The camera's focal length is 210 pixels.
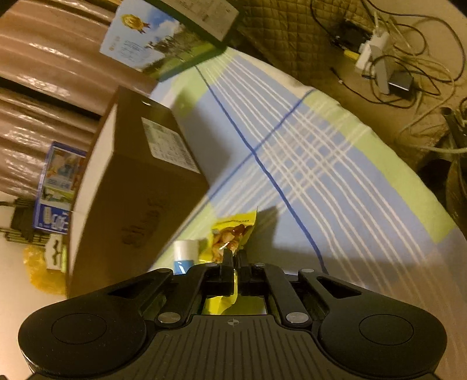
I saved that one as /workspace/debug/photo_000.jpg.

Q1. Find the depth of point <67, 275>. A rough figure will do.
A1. 338 millimeters

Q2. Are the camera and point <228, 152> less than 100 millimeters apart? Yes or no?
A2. No

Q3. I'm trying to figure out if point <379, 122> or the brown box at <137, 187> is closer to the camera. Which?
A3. The brown box at <137, 187>

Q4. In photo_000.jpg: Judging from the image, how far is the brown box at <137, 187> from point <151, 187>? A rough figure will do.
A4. 16 millimeters

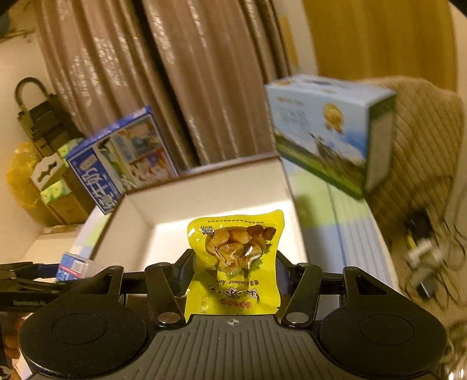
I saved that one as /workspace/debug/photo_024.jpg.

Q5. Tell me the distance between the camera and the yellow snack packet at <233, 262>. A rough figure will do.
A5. 123 millimeters

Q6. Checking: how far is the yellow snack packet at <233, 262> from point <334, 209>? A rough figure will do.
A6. 344 millimeters

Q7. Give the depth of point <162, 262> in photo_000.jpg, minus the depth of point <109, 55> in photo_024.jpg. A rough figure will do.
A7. -811 millimeters

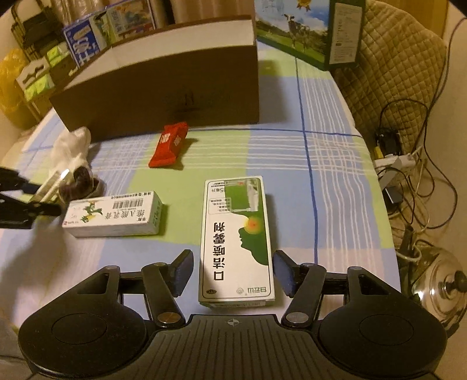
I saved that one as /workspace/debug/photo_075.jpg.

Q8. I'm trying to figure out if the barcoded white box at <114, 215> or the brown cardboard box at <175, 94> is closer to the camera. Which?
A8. The barcoded white box

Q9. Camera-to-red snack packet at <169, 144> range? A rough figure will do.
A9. 257 millimeters

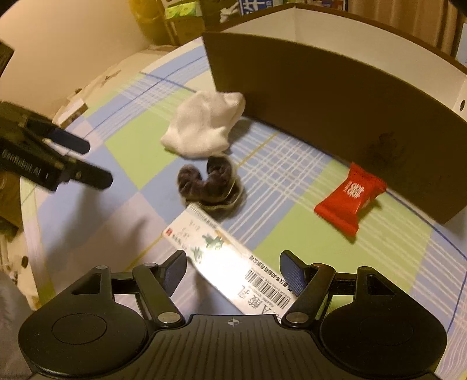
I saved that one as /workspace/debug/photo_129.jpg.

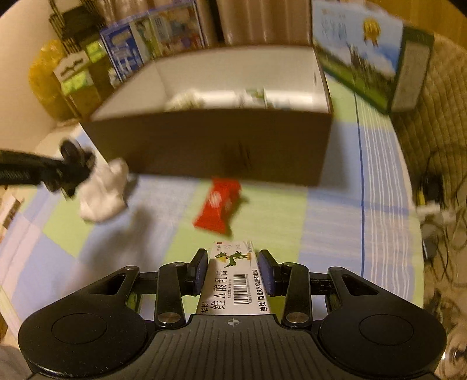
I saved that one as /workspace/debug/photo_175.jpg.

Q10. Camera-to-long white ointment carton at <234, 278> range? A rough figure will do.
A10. 111 millimeters

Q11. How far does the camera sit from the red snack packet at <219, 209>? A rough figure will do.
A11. 245 millimeters

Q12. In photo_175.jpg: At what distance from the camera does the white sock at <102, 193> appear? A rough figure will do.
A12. 284 millimeters

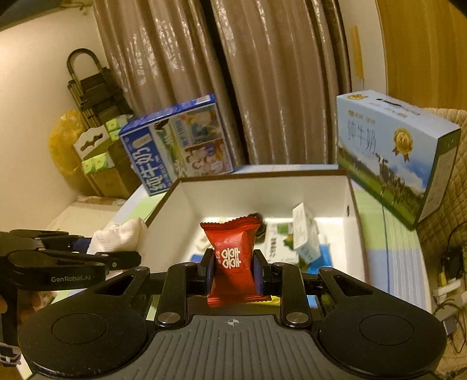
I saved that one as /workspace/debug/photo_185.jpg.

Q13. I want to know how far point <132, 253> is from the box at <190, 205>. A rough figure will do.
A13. 300 millimeters

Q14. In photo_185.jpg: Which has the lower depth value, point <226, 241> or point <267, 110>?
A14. Point <226, 241>

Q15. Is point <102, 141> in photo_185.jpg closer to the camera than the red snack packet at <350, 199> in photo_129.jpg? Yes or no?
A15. No

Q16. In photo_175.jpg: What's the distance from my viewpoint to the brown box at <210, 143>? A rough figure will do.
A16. 243 millimeters

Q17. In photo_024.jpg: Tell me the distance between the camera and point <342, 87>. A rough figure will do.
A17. 338 millimeters

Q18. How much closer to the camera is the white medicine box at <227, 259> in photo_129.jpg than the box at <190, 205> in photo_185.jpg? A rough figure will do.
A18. 355 millimeters

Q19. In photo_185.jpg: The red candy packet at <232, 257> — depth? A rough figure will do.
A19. 130 millimeters

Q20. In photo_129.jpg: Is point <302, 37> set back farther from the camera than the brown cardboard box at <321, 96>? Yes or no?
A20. Yes

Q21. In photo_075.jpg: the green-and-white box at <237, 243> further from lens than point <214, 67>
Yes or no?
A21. No

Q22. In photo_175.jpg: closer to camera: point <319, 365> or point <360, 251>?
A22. Point <319, 365>

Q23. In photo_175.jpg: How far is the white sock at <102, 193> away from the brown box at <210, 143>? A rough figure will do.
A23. 182 millimeters

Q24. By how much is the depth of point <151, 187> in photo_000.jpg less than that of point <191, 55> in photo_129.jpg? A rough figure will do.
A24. 210 millimeters

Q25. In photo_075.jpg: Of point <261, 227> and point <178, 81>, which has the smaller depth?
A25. Point <261, 227>

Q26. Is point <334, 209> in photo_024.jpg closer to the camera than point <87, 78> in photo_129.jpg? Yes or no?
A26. Yes

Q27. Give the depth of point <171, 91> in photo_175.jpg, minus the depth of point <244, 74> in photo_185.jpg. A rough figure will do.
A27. -796 millimeters

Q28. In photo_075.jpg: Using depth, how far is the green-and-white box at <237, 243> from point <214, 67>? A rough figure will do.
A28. 200 millimeters

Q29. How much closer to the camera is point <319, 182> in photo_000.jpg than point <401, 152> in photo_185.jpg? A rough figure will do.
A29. 133 millimeters

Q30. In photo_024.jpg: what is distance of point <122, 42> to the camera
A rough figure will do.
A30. 1031 millimeters

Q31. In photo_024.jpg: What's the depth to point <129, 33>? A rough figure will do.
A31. 1007 millimeters

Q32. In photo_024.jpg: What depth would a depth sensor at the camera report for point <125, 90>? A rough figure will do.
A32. 1310 millimeters

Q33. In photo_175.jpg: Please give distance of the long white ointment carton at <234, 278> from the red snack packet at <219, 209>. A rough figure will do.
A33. 138 millimeters

